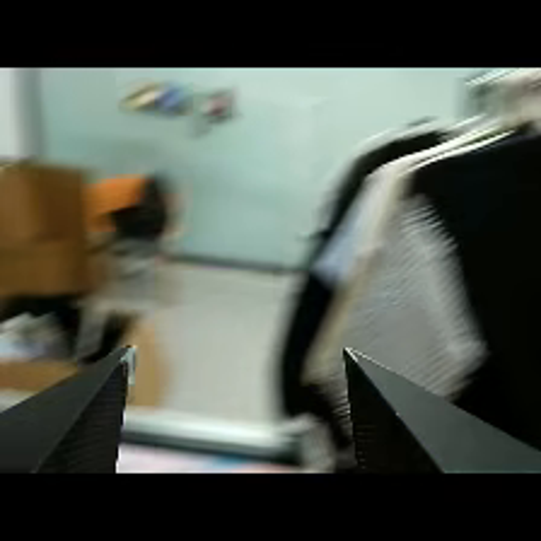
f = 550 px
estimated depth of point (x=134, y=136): 4278 mm
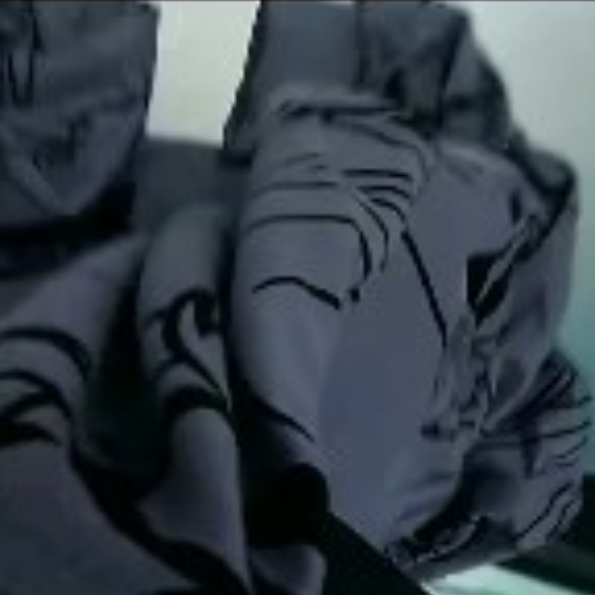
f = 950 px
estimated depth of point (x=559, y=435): 459 mm
